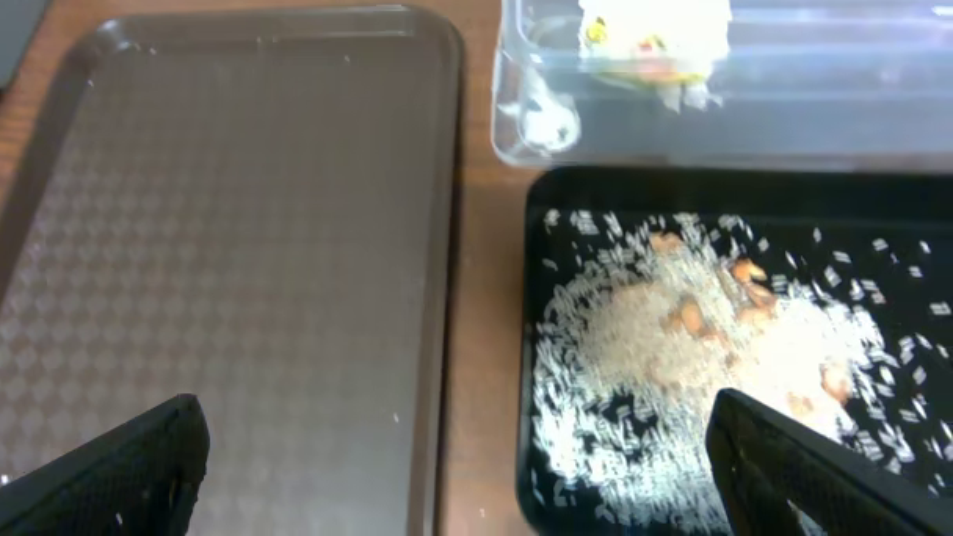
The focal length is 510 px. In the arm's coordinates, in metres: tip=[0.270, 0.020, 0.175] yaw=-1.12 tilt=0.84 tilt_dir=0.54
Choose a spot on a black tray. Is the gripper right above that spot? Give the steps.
Black tray: at (864, 206)
Going straight down, the gripper lands at: (484, 457)
Offset right in the image ≈ 0.217 m
Offset up in the image ≈ 0.131 m
Image right, in the arm's axes = (cos(yaw), sin(yaw)) = (cos(-1.12), sin(-1.12)) = (0.436, -0.900)
Image up, in the arm's axes = (-sin(yaw), cos(yaw)) = (0.900, 0.436)
Move = offset right × image right + offset up × image up = 0.217 × (0.436, -0.900) + 0.131 × (0.900, 0.436) = (0.213, -0.138) m
New position = tip + move = (0.270, 0.020) + (0.213, -0.138) = (0.483, -0.118) m
Distance to move = √(0.213² + (-0.138)²) = 0.254 m
Lined up (within 0.02 m)? 0.254 ≥ 0.02, so no
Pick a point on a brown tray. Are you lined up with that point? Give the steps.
Brown tray: at (217, 264)
Going straight down, the gripper lands at: (484, 457)
Offset right in the image ≈ -0.164 m
Offset up in the image ≈ 0.111 m
Image right, in the arm's axes = (cos(yaw), sin(yaw)) = (cos(-1.12), sin(-1.12)) = (0.436, -0.900)
Image up, in the arm's axes = (-sin(yaw), cos(yaw)) = (0.900, 0.436)
Move = offset right × image right + offset up × image up = -0.164 × (0.436, -0.900) + 0.111 × (0.900, 0.436) = (0.028, 0.196) m
New position = tip + move = (0.270, 0.020) + (0.028, 0.196) = (0.298, 0.216) m
Distance to move = √(0.028² + 0.196²) = 0.198 m
Lined up (within 0.02 m)? 0.198 ≥ 0.02, so no
